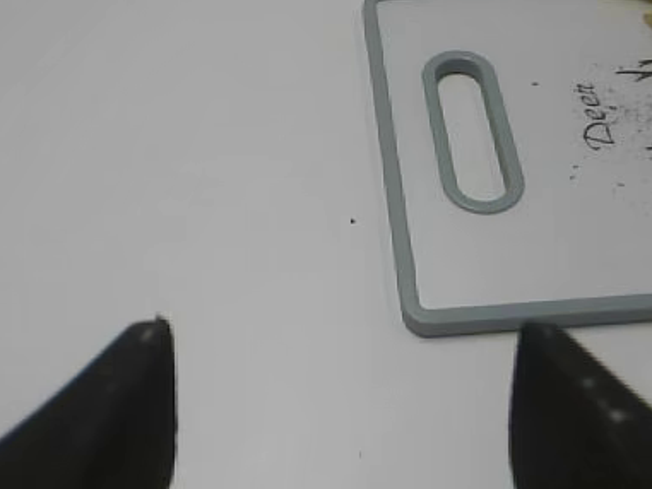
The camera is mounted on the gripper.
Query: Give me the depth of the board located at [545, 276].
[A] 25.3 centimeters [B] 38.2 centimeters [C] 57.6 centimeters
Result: [B]
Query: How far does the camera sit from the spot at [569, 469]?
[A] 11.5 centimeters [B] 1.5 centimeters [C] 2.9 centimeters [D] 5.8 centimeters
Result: [A]
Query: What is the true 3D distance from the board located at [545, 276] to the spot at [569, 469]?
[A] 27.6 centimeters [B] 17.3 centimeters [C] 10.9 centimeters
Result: [A]
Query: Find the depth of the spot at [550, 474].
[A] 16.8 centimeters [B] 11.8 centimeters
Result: [B]
